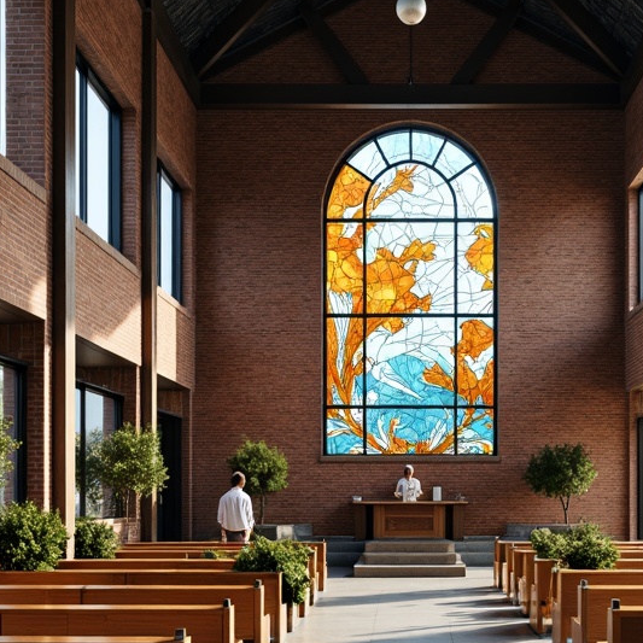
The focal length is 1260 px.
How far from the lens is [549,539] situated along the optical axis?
11009 millimetres

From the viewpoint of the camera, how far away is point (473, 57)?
19.7m

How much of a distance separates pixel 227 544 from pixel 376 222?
29.0ft

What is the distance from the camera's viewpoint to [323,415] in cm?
2023

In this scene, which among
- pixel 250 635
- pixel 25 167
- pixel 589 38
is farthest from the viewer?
pixel 589 38

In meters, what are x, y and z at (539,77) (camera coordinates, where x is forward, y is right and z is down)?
(20.11, 3.51, -3.92)

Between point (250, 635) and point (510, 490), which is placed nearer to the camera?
point (250, 635)

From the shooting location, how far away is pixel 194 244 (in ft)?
66.2

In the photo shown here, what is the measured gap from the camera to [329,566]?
19.2 meters

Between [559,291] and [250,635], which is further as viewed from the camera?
[559,291]

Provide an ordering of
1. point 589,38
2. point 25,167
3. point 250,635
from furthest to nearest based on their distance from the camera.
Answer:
point 589,38 → point 25,167 → point 250,635

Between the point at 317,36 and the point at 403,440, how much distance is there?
6533mm

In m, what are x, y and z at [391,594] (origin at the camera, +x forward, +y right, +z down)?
(14.33, 0.80, 3.12)

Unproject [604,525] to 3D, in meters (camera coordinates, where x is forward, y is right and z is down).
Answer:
(19.60, 4.48, 3.22)

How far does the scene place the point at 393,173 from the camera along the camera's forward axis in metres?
20.6

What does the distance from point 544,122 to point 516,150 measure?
62 cm

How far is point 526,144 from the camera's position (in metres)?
20.2

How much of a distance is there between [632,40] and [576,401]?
5656 mm

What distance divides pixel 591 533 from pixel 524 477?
9.59m

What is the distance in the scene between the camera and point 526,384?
1996 centimetres

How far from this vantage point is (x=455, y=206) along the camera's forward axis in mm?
20464

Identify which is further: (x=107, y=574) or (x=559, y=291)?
(x=559, y=291)

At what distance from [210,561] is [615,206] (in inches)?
460
